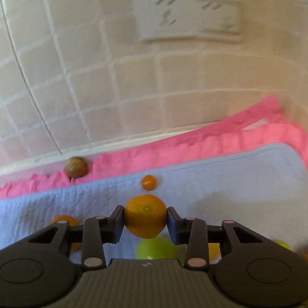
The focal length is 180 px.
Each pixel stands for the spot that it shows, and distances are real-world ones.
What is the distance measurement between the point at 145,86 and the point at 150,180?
151 mm

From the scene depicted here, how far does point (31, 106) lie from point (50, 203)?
17.9 centimetres

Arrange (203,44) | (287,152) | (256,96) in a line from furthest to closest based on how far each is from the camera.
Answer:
(256,96) > (287,152) > (203,44)

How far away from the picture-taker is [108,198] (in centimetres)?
27.0

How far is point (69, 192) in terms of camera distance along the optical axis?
0.28 metres

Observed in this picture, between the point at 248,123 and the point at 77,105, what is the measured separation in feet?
1.09

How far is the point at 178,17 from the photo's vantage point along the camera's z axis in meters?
0.20

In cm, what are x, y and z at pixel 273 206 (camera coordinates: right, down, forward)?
(18.7, 7.8, 22.2)

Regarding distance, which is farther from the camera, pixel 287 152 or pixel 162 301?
pixel 287 152

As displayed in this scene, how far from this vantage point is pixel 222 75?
275 millimetres

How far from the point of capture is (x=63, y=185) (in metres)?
0.30

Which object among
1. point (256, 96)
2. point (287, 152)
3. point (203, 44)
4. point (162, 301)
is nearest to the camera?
point (162, 301)

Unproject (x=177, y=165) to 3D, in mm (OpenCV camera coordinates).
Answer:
(41, 20, 301)

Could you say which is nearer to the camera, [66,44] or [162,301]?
[162,301]

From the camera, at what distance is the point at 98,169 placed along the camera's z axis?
0.32 metres

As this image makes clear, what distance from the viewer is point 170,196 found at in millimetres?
262

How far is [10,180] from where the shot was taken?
330mm

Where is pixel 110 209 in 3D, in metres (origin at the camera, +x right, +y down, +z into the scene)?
(-0.066, 0.084, 0.255)

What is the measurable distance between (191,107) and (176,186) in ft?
0.48

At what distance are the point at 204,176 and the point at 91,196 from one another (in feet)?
0.62

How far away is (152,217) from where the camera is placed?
0.391 ft

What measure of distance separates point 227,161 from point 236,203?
85mm

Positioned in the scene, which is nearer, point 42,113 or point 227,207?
point 227,207
